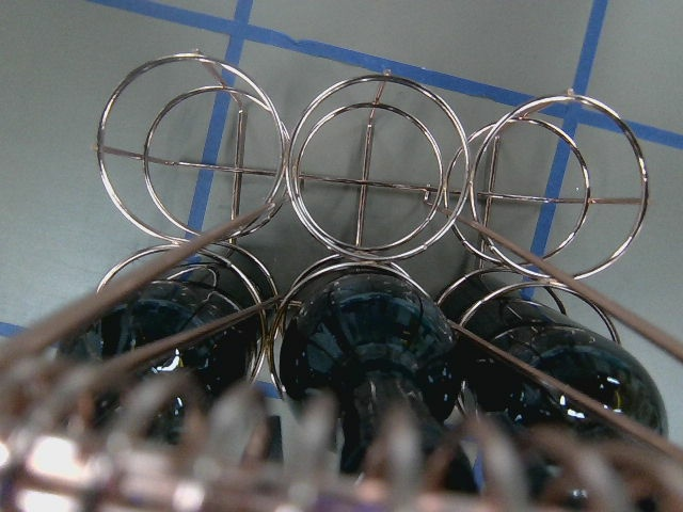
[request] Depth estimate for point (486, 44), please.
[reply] 337 millimetres
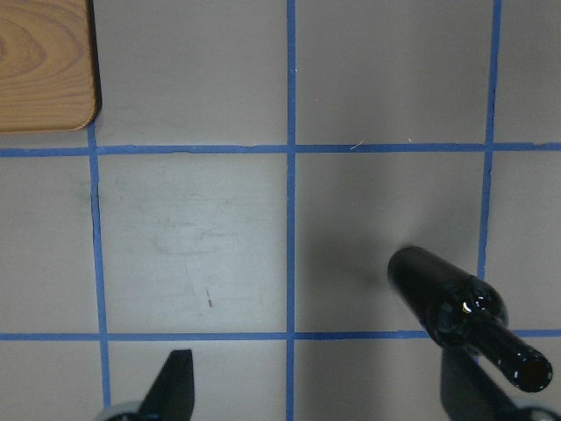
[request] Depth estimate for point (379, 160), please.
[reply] 496 millimetres
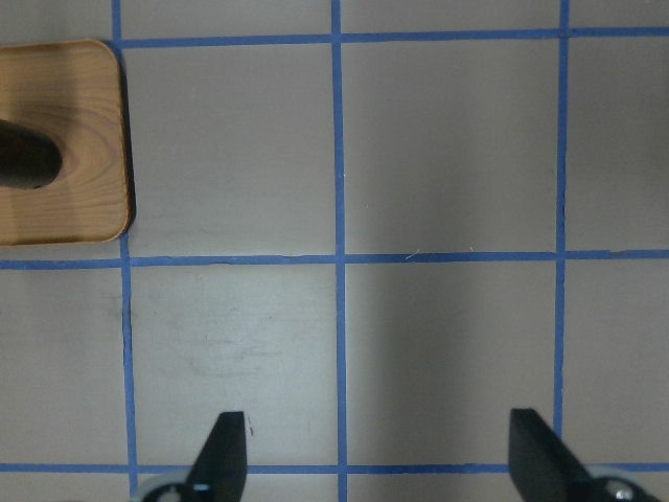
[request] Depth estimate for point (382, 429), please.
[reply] 546 millimetres
